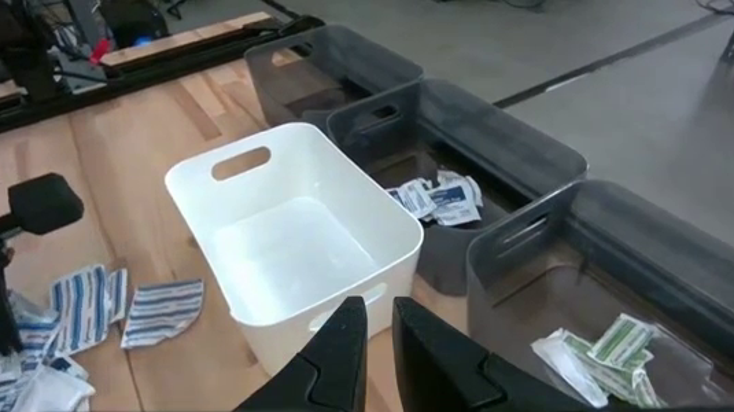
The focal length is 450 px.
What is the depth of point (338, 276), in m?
0.380
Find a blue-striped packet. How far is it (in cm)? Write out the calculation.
Pixel: (166, 304)
Endpoints: (127, 319), (200, 309)
Size in pixels = √((200 − 127)² + (319 − 309)²) = 74 px
Physical size ≈ 5.9 cm
Distance from the camera = focal length × physical size ÷ size in pixels = 450 × 5.9 ÷ 74 = 35.9 cm
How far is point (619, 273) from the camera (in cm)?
34.3
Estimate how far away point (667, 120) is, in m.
2.089
